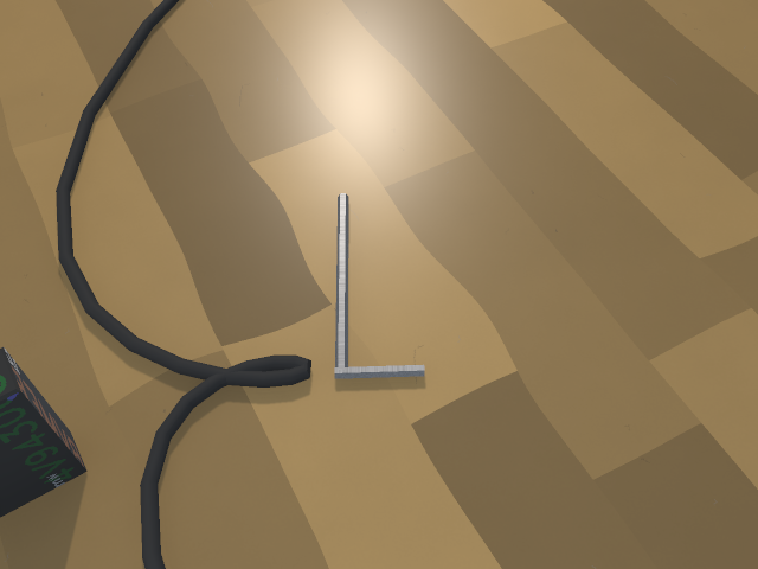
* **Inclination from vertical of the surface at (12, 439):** 0°
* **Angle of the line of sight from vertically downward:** 36°
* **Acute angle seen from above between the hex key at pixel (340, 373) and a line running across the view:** 89°
